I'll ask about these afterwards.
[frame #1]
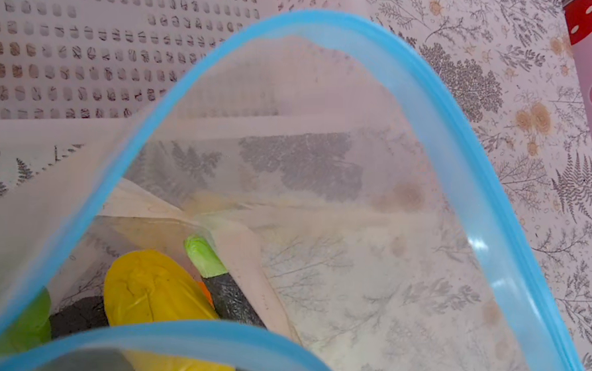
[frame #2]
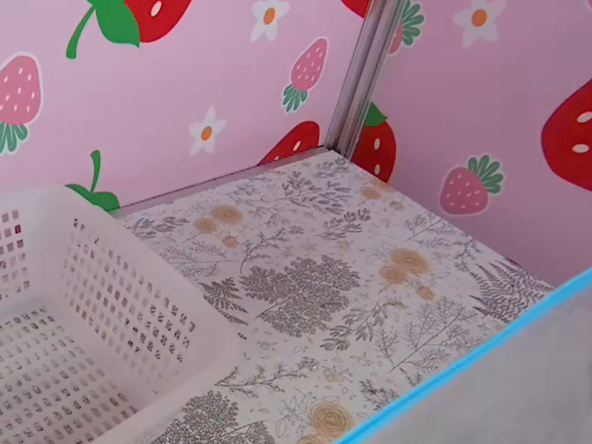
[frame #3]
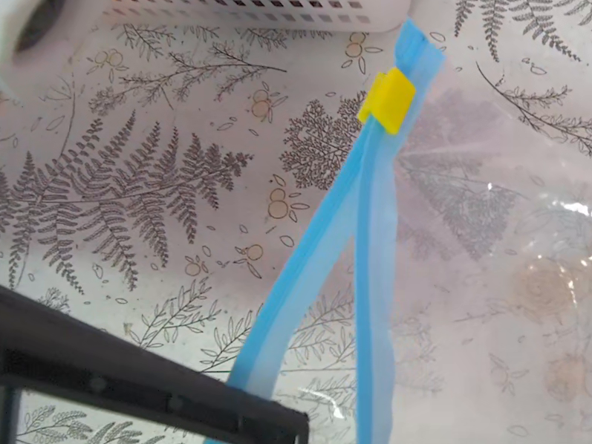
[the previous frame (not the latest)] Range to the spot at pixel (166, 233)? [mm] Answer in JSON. {"value_mm": 687}
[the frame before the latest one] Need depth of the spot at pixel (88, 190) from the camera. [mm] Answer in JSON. {"value_mm": 688}
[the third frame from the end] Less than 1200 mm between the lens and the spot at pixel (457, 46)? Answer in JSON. {"value": true}
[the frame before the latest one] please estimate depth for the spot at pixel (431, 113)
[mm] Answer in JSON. {"value_mm": 932}
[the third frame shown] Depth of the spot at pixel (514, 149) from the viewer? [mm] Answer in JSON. {"value_mm": 237}
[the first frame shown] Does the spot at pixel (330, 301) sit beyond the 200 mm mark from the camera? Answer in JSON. {"value": true}
